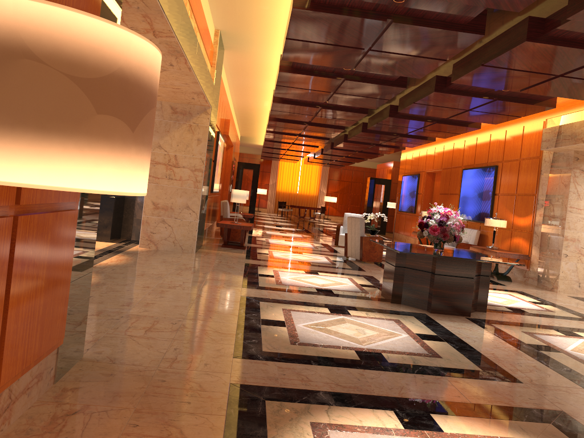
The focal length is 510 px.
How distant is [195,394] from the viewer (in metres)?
3.06

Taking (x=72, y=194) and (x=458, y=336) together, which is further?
(x=458, y=336)

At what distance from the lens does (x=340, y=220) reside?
33.1 meters

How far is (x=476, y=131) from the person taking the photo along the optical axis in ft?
45.9

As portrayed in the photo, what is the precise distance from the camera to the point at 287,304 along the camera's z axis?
5.91m

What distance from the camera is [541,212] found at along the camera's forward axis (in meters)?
10.5

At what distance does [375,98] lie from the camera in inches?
378

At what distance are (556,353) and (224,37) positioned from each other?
7.78m

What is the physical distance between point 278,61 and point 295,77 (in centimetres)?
277

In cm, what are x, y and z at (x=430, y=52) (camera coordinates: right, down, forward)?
(177, -186, 645)

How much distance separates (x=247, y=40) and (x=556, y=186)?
6745mm

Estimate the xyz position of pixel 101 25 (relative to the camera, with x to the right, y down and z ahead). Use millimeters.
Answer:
(-208, -189, 554)

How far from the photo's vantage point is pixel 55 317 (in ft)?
9.05

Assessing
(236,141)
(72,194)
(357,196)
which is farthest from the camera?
(357,196)

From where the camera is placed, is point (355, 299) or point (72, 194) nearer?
point (72, 194)

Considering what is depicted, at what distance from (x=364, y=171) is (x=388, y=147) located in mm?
17061

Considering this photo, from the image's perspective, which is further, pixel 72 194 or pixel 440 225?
pixel 440 225

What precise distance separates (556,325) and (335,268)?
13.1 feet

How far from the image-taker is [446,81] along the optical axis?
8.55 m

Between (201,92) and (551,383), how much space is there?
6191 mm

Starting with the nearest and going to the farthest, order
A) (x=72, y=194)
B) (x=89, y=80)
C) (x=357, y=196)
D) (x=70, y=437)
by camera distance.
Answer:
1. (x=89, y=80)
2. (x=70, y=437)
3. (x=72, y=194)
4. (x=357, y=196)

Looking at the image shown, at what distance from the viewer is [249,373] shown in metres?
3.53

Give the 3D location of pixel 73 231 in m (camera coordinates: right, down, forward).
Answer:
(-1.25, 0.19, 2.90)
